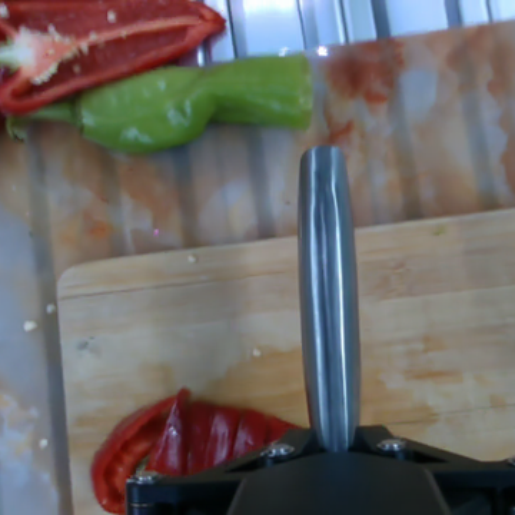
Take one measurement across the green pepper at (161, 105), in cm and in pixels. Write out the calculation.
True size ≈ 4.0 cm
Edge pixels: (156, 71), (168, 148)
Size in pixels = sqrt((168 - 156)^2 + (148 - 71)^2) = 78 px
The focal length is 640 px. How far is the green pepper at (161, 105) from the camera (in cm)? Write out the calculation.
Depth = focal length * true size / size in pixels = 640 * 4.0 / 78 = 32.8 cm
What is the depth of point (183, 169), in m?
0.354
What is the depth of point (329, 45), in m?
0.358
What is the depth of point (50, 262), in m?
0.351
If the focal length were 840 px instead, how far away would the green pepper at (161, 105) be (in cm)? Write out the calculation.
Depth = focal length * true size / size in pixels = 840 * 4.0 / 78 = 43.1 cm
